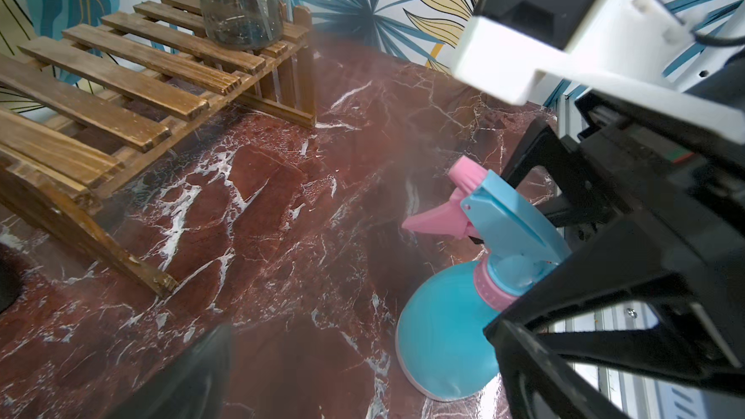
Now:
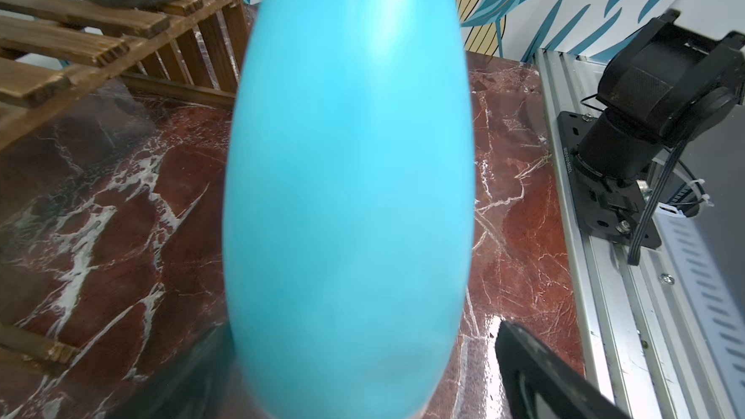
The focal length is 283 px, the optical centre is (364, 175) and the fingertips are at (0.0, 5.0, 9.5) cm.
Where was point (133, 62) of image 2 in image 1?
[241, 91]
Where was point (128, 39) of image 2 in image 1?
[240, 75]
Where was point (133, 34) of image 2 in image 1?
[242, 71]
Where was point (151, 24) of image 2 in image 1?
[255, 65]
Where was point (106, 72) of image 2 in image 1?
[226, 98]
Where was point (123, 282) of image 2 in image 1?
[206, 242]
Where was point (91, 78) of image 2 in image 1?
[219, 103]
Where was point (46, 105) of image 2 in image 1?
[196, 120]
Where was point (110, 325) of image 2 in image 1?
[197, 271]
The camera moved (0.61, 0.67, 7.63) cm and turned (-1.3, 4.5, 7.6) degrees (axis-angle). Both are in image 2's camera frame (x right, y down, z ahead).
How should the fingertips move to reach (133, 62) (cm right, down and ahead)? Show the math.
Same point in image 1: (241, 91)
Lens distortion: small
Without the rotation = (241, 91) rotated by (1.3, -4.5, -7.6) degrees = (202, 100)
Shift in x = 202 - 133 = 69 px
Pixels from centre = 202 - 364 = -162 px
Depth = (focal length * move right - pixels from centre * move ahead) / shift = (283 * 0.61 - (-162) * 7.63) / 69 = (172.63 - (-1236.06)) / 69 = 1408.69 / 69 = 20.4 cm
Right of the camera: about -16.7 cm
Down from the camera: about -7.6 cm
From the fingertips = (right, down, depth) - fingertips = (-16.7, -7.6, 20.4) - (0.0, 5.0, 9.5) = (-16.7, -12.6, 10.9) cm
If I closed now, would that point be between the fingertips? no
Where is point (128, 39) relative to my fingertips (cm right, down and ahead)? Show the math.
Same point in image 1: (240, 75)
Lens distortion: small
Without the rotation = (240, 75) rotated by (1.3, -4.5, -7.6) degrees = (198, 83)
Shift in x = 198 - 128 = 70 px
Pixels from centre = 198 - 364 = -166 px
Depth = (focal length * move right - pixels from centre * move ahead) / shift = (283 * 0.61 - (-166) * 7.63) / 70 = (172.63 - (-1266.58)) / 70 = 1439.21 / 70 = 20.6 cm
Right of the camera: about -17.2 cm
Down from the camera: about -9.3 cm
From the fingertips = (right, down, depth) - fingertips = (-17.2, -9.3, 20.6) - (0.0, 5.0, 9.5) = (-17.2, -14.3, 11.1) cm
If I closed now, would that point be between the fingertips? no
